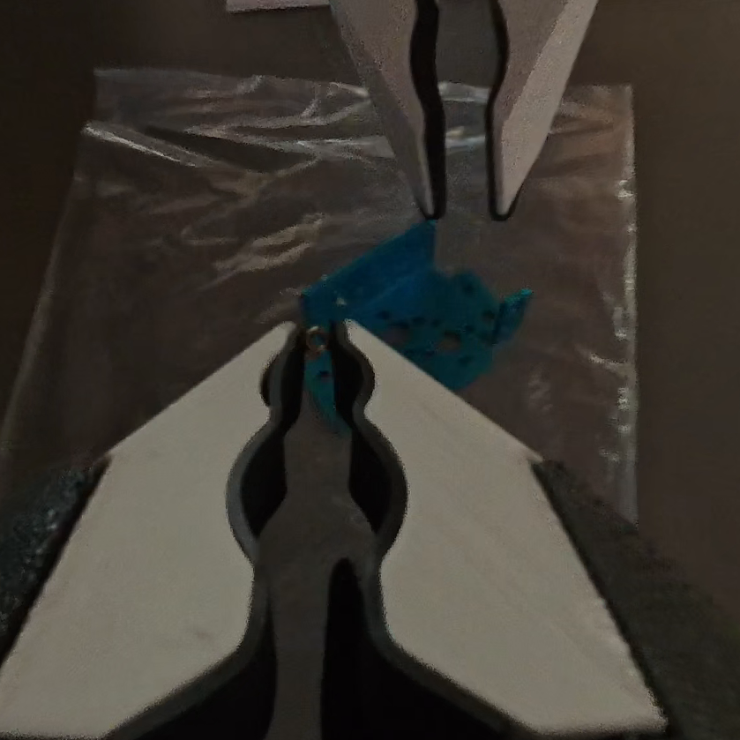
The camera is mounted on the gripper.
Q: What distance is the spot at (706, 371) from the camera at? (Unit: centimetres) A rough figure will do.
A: 20 centimetres.
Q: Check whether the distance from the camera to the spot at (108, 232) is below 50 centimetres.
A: Yes.
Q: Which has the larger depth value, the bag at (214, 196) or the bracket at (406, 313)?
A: The bag.
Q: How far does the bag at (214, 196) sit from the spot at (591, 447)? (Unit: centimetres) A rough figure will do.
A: 14 centimetres.
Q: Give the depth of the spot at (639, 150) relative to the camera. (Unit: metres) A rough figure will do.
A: 0.23 metres.
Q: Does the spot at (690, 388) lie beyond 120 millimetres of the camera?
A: Yes.
